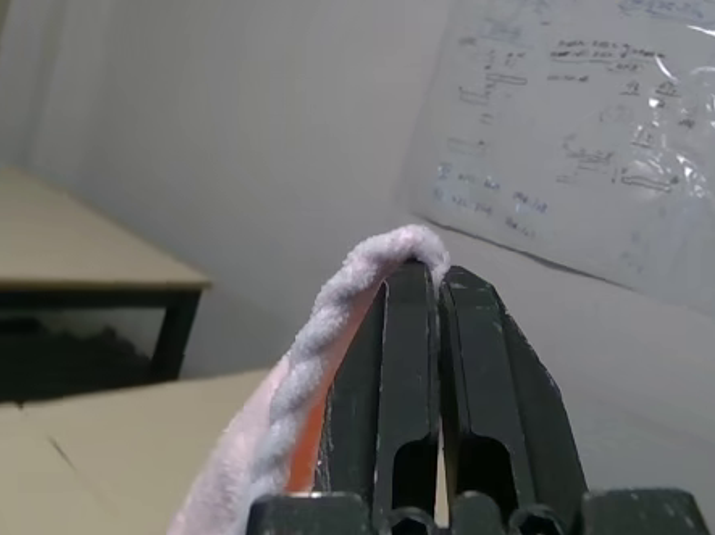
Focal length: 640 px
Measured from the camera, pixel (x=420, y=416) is 86 mm away.
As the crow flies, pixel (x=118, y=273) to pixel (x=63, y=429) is 611 mm.
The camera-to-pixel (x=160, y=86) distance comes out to 2023 mm.
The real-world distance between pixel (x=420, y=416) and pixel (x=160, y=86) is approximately 2129 mm.
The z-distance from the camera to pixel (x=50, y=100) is 2219 mm.
